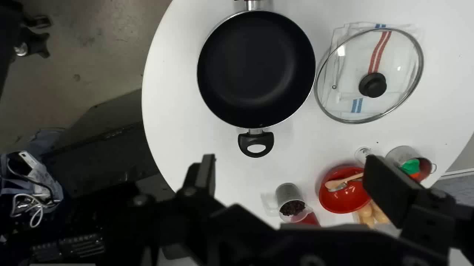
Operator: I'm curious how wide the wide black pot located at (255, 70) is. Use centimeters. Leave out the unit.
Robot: 25.1
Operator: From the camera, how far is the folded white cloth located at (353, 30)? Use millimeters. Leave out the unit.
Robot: 628
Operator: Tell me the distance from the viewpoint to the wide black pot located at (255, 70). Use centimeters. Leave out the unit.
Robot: 66.0
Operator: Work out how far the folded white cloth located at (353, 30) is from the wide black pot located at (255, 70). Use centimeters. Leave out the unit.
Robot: 24.2
